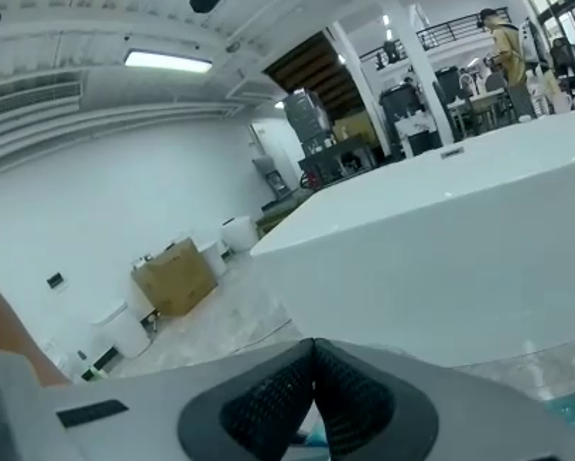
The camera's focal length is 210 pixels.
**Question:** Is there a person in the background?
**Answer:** Yes, a person is standing at the upper right.

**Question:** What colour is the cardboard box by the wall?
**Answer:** The cardboard box is brown.

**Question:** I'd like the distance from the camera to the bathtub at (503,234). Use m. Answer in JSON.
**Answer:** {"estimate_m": 0.30}

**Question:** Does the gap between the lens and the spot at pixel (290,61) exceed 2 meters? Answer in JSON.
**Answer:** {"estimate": true}

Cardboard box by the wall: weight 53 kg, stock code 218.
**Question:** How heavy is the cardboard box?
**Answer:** The cardboard box weighs 53 kg.

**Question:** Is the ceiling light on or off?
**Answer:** On

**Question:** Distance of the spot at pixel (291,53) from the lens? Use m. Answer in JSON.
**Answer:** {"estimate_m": 3.09}

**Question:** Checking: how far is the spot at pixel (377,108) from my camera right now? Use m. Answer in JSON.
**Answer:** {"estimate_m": 2.93}

